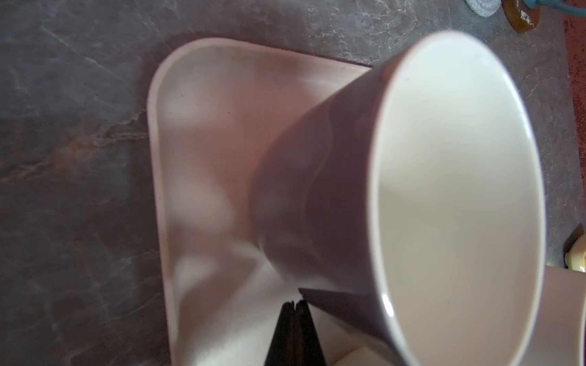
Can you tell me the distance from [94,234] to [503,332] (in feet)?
0.488

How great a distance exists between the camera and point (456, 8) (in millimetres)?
244

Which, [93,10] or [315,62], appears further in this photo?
[315,62]

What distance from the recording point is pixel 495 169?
0.278ft

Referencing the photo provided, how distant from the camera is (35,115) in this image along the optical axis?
0.087m

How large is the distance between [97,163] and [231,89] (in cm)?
6.5

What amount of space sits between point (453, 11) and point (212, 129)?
0.284 metres

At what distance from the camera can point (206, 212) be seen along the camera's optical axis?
0.362 feet

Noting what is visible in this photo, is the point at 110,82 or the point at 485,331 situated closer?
the point at 485,331

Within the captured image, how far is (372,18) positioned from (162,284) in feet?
0.706

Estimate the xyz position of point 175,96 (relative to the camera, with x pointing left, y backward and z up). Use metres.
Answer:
(0.052, -0.103, 0.036)

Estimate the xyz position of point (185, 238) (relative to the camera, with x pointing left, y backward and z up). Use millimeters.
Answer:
(49, -106, -23)

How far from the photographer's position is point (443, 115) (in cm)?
8.3

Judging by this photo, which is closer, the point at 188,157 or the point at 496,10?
the point at 188,157

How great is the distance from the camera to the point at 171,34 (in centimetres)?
11.1

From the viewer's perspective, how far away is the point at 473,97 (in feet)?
0.242

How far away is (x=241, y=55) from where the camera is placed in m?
0.115
